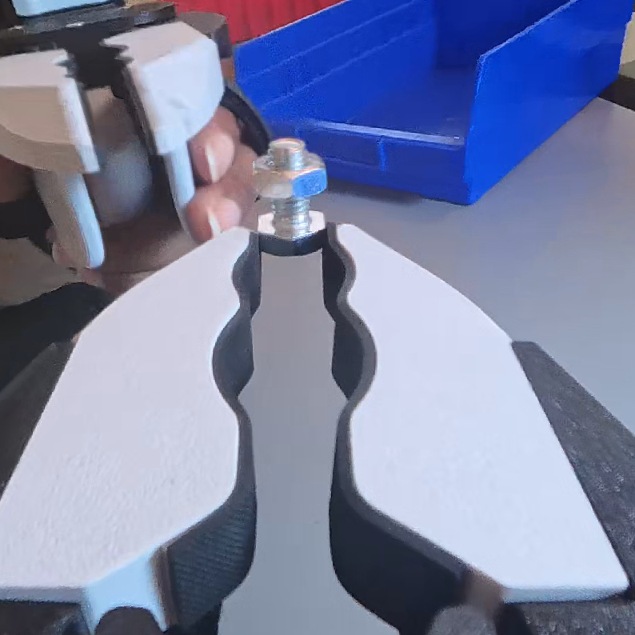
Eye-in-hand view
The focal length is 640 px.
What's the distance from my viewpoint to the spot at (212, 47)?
16.5 centimetres

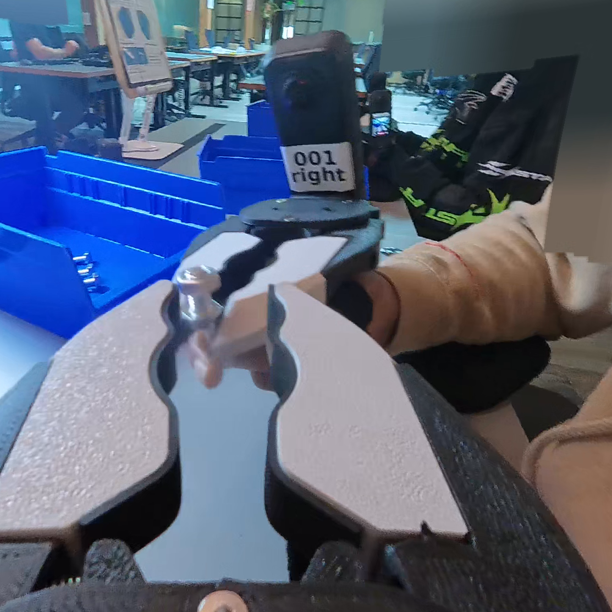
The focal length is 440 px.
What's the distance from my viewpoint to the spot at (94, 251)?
51.4 centimetres

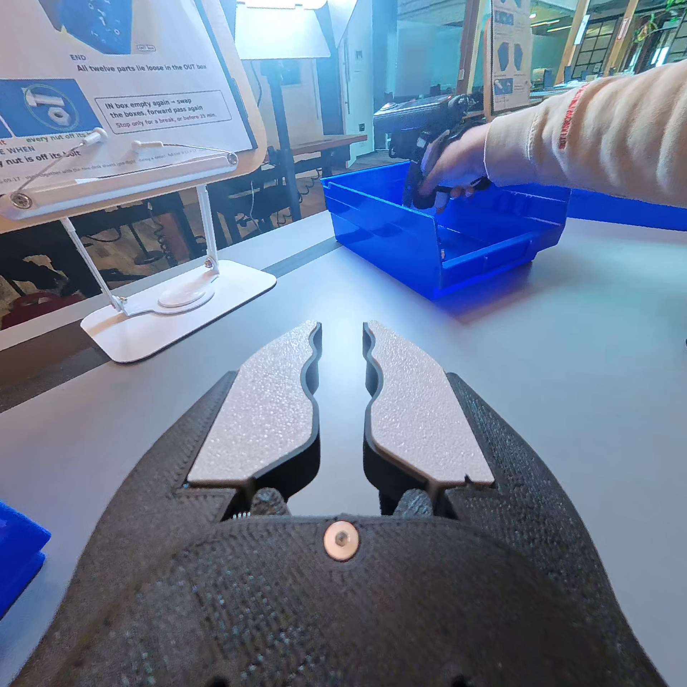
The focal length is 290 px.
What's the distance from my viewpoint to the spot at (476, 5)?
367.2 centimetres

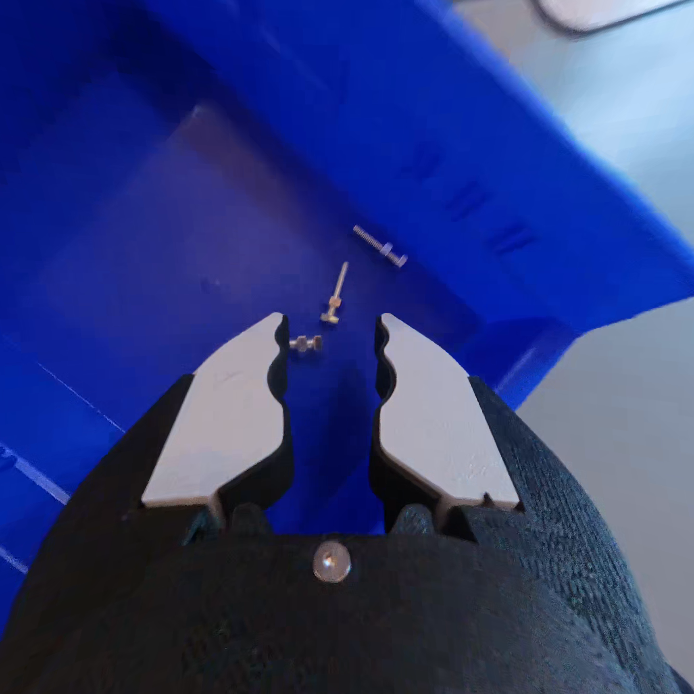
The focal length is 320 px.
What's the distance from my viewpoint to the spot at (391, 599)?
4.7 centimetres

